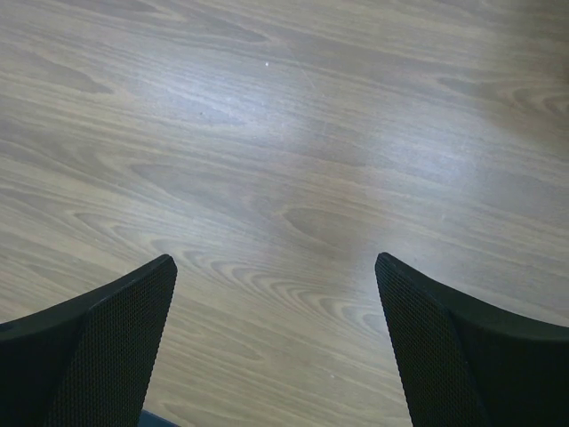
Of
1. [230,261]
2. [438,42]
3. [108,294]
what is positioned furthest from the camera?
[230,261]

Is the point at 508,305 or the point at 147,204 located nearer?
the point at 508,305

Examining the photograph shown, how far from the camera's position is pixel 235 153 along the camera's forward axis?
1.032ft

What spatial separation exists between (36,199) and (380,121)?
0.349 metres

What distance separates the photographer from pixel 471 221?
287 millimetres

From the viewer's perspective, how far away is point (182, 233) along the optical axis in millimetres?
335

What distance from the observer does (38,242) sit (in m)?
0.368

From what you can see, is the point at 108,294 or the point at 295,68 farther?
the point at 295,68

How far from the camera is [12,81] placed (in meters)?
0.345

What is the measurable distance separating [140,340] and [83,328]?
0.034 m

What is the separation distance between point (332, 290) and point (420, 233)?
3.61 inches

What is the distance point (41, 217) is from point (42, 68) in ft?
0.487

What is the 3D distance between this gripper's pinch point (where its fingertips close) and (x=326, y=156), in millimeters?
172

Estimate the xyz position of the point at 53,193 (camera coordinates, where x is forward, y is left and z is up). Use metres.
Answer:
(0.355, 0.237, 0.023)

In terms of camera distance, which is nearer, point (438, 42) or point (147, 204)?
point (438, 42)

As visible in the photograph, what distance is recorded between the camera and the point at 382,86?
284mm

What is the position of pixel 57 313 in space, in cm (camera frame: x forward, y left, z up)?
(8.7, 5.7, -2.4)

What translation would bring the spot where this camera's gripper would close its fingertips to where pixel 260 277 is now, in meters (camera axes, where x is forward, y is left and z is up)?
(0.179, 0.018, -0.037)

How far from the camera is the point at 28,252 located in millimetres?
373

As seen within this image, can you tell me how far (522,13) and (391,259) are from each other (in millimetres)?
248

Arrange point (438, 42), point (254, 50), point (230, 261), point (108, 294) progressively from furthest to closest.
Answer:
point (230, 261) → point (254, 50) → point (438, 42) → point (108, 294)

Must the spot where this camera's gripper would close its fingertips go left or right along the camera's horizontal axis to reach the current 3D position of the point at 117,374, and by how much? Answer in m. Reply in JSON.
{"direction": "left", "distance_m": 0.044}

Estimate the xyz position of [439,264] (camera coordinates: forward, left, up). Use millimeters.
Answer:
(297, -130, -41)

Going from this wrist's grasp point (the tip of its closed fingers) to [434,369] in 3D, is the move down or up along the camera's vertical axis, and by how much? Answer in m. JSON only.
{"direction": "down", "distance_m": 0.021}

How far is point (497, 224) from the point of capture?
28.4 centimetres

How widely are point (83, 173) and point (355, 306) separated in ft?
0.958

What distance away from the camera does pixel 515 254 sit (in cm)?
28.5
